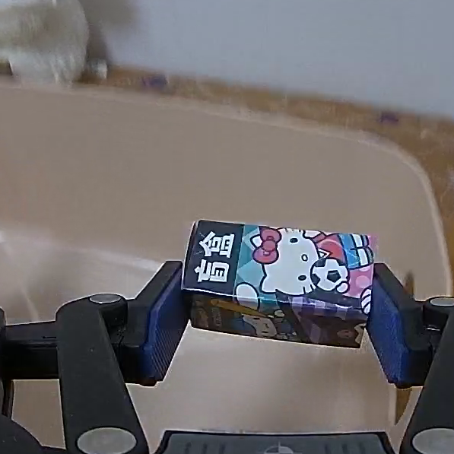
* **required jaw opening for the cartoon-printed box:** 27 mm.
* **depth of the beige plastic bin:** 339 mm.
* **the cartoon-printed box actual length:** 42 mm.
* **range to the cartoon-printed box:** 124 mm.
